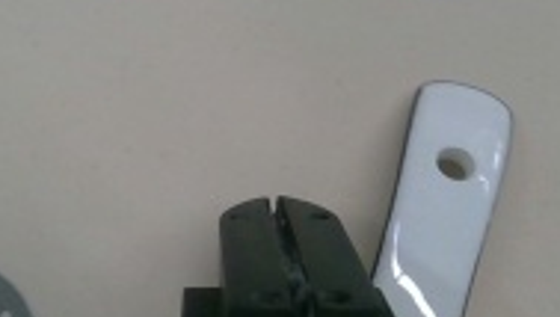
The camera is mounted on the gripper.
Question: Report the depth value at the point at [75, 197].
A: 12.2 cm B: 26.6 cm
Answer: A: 12.2 cm

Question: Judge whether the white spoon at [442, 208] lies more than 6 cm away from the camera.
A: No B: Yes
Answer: B: Yes

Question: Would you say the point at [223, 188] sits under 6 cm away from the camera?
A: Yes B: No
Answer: B: No

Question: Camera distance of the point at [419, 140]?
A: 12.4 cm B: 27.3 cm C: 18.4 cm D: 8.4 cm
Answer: A: 12.4 cm

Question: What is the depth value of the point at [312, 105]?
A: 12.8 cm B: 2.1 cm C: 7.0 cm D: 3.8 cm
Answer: A: 12.8 cm

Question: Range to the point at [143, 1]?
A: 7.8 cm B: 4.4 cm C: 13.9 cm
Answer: C: 13.9 cm

